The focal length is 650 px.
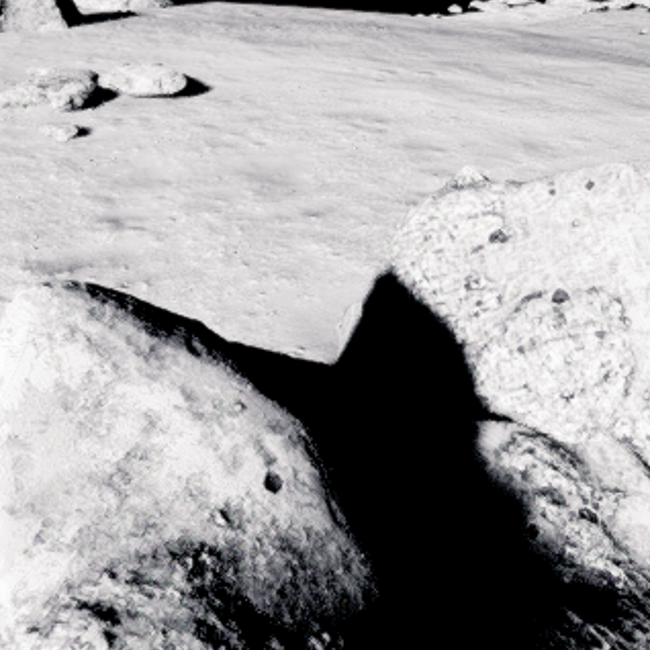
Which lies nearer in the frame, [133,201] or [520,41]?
[133,201]

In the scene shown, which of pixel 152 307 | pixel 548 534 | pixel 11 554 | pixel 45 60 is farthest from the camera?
pixel 45 60

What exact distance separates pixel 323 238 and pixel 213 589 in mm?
6042

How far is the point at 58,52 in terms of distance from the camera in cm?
1690

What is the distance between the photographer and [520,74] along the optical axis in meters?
14.7

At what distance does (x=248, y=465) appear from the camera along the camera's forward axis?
1993 millimetres

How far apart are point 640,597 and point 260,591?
2148mm

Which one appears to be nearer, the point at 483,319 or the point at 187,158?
the point at 483,319

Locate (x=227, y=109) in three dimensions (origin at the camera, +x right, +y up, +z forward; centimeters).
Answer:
(-174, 401, 1208)

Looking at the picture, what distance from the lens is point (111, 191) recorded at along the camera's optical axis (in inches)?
356

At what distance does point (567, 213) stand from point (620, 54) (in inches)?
718

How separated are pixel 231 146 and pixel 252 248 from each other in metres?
3.50

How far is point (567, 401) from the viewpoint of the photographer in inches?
150

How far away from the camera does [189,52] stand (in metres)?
16.8

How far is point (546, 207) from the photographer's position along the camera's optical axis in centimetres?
423

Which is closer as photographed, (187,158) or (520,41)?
(187,158)

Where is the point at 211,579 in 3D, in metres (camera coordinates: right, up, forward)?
(-0.26, -0.60, 1.77)

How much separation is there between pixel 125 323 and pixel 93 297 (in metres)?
0.12

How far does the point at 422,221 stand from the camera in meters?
4.62

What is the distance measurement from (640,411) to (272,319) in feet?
11.4

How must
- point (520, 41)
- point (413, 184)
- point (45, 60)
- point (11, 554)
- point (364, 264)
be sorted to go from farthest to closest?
point (520, 41), point (45, 60), point (413, 184), point (364, 264), point (11, 554)

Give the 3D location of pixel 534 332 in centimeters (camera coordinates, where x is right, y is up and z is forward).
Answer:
(129, -4, 388)

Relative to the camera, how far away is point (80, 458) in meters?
1.82
